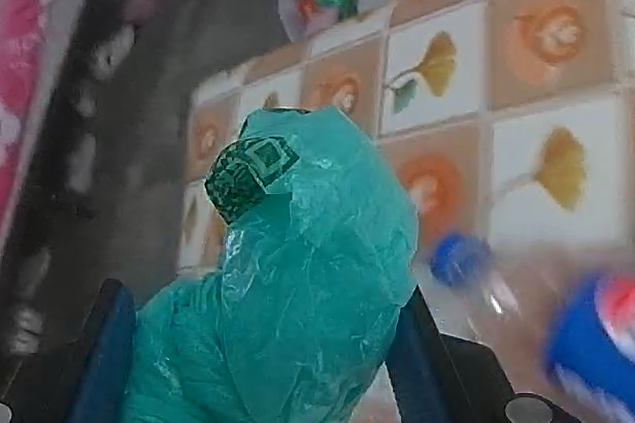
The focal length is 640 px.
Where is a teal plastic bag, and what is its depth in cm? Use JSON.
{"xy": [256, 357], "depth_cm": 10.2}
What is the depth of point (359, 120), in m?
0.507
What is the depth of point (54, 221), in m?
2.322
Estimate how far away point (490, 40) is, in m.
0.422
